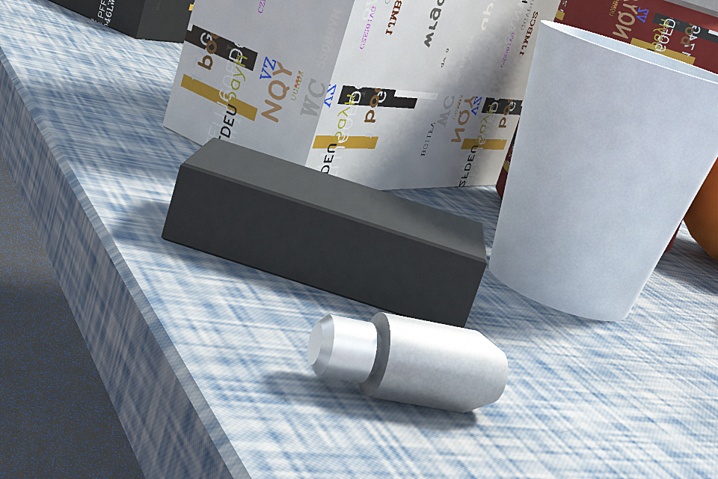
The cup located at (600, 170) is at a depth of 13.5 inches.
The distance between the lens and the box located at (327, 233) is 12.0 inches.
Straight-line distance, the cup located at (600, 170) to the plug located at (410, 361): 4.9 inches.
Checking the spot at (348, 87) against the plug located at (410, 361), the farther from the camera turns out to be the spot at (348, 87).
